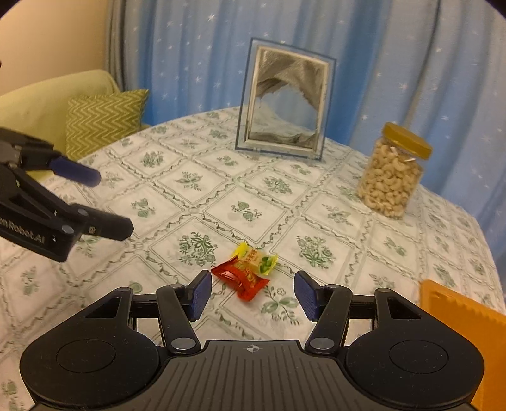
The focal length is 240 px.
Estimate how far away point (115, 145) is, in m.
0.397
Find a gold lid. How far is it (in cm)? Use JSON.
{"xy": [398, 134], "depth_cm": 29.9}
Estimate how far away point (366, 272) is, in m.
0.251
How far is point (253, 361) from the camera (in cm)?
5.1
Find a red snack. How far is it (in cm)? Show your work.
Location: (232, 271)
Opposite edges: (224, 262), (257, 292)
Span in the image = sqrt((257 - 224)**2 + (292 - 262)**2) = 45 px
Physical span ~ 4.1 cm
Depth = focal length * physical span / span in the image = 240 * 4.1 / 45 = 21.9 cm
